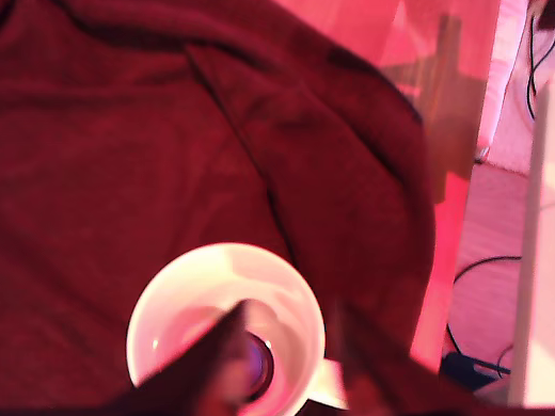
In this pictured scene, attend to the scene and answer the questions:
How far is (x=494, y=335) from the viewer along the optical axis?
3.377 feet

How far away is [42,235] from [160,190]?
7.5 cm

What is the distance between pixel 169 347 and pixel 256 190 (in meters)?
0.122

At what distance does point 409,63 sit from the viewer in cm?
38.3

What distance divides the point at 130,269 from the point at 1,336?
77 millimetres

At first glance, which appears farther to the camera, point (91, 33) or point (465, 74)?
point (465, 74)

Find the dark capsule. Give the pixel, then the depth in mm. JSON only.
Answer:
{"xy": [257, 367], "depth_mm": 251}

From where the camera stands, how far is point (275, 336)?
0.840ft

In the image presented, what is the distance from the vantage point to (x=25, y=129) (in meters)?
0.320

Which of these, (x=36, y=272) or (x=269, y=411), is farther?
(x=36, y=272)

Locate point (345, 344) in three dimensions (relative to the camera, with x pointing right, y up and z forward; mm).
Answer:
(15, -31, 110)

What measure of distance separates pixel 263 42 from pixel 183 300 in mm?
205

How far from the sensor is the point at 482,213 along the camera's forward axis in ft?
3.770

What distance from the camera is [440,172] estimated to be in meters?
0.343

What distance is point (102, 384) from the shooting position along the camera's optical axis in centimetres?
26.0

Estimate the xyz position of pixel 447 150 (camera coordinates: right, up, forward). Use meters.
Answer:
(0.123, 0.041, 0.351)

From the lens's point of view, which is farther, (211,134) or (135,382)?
(211,134)

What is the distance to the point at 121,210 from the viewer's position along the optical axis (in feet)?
0.995
